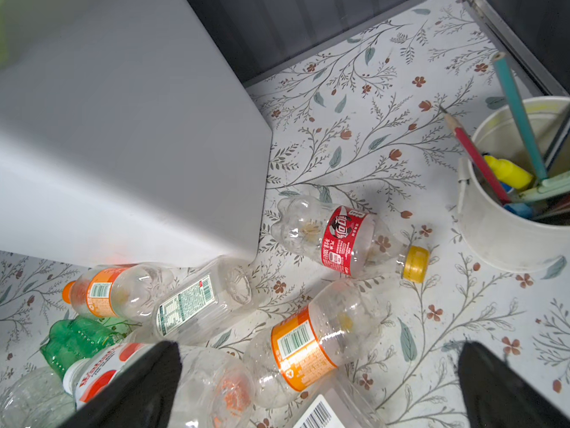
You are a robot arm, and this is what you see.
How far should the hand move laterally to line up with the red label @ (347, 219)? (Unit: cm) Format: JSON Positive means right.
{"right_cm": 3}
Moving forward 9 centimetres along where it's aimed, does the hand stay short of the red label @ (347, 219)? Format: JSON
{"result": true}
